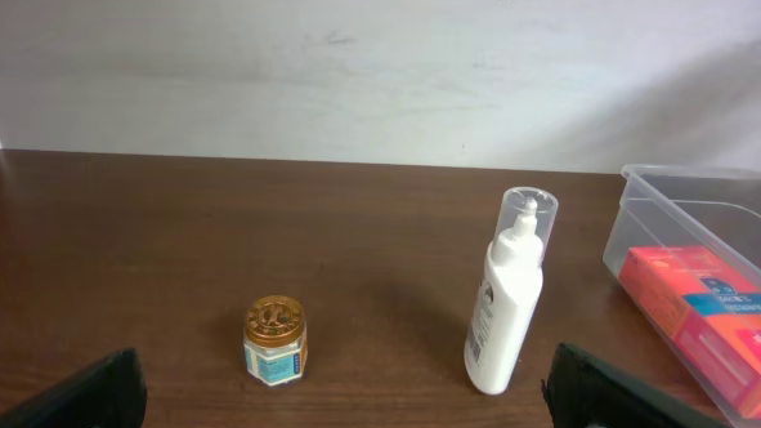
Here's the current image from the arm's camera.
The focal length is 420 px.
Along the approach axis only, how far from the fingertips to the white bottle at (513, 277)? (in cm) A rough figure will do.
13 centimeters
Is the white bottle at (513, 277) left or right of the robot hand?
right
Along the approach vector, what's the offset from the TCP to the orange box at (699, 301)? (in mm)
173 millimeters
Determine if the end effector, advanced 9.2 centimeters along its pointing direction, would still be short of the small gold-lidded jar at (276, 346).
yes
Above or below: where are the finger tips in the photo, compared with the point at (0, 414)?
above
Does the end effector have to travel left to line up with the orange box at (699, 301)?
no
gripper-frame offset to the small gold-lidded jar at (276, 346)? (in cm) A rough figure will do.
left 5 centimeters / down 12 centimeters / forward 13 centimeters
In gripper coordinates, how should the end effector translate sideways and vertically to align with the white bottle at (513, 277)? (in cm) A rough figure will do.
right 9 centimeters / down 6 centimeters
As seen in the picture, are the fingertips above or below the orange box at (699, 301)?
below
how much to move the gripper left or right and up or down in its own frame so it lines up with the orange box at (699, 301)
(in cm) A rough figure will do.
right 25 centimeters / down 11 centimeters
